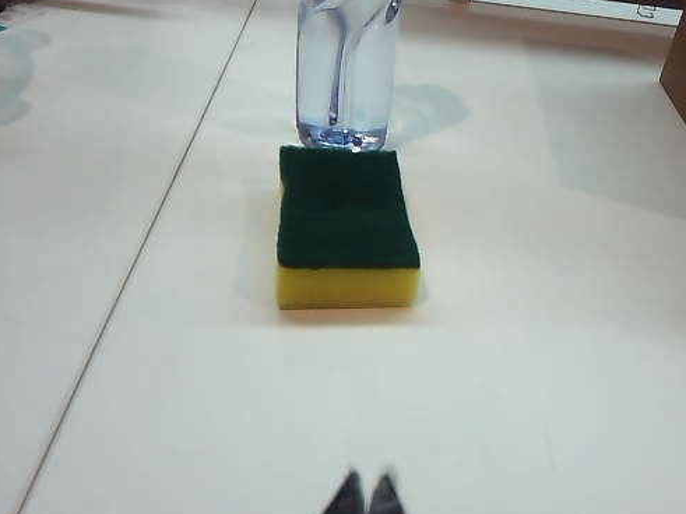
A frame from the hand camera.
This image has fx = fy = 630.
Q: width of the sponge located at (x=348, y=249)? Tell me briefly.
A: From the image, the width of the sponge located at (x=348, y=249) is estimated at 67 millimetres.
